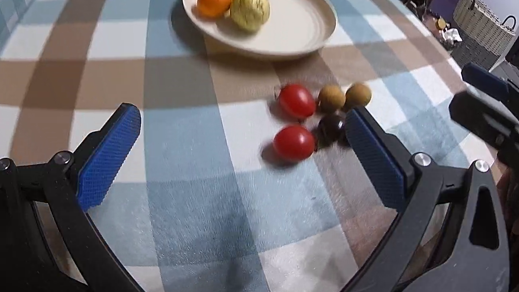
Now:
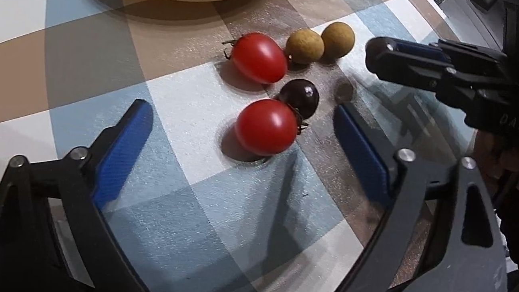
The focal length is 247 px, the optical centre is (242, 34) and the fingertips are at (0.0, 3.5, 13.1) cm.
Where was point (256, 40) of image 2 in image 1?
[296, 88]
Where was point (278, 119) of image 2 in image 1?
[303, 138]
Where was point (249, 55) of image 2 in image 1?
[290, 98]
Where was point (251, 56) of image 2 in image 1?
[291, 98]
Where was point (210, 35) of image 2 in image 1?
[267, 82]
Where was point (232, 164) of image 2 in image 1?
[266, 165]
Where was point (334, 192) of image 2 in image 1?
[336, 202]
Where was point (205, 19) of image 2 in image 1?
[264, 71]
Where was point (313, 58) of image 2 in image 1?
[336, 106]
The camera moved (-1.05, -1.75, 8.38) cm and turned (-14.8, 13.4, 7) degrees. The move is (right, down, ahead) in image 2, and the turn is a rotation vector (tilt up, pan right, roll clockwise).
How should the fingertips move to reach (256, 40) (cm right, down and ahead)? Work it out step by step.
Match in image 1: (296, 88)
Lens distortion: small
Without the rotation = (296, 88) rotated by (14.8, -13.4, -7) degrees = (239, 20)
Shift in y = 20 − 40 = -20 px
Pixels from centre = 20 − 34 = -14 px
Depth = (focal length × move down − pixels from centre × move ahead) ÷ shift = (247 × (-1.75) − (-14) × 8.38) ÷ (-20) = (-432.25 − (-117.32)) ÷ (-20) = -314.93 ÷ (-20) = 15.7 cm
Right of the camera = (x − centre x) × depth ÷ focal length = (256 − 242) × 15.7 ÷ 247 = 0.9 cm
Down from the camera = (y − centre y) × depth ÷ focal length = (40 − 34) × 15.7 ÷ 247 = 0.4 cm
Offset = (right, down, depth) − fingertips = (0.9, 0.4, 15.7) − (0.0, 3.5, 13.1) = (0.9, -3.1, 2.6) cm
Is that point where the fingertips would close? no
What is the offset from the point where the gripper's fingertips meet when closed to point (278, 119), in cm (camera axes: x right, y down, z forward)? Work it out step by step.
Match in image 1: (303, 138)
Lens distortion: too large to triangulate
Estimated depth ≈ 13.1 cm
Right of the camera ≈ 2.0 cm
Down from the camera ≈ 4.8 cm
Offset = (right, down, depth) − fingertips = (2.0, 4.8, 13.1) − (0.0, 3.5, 13.1) = (2.0, 1.3, 0.0) cm
Is that point where the fingertips would close? maybe
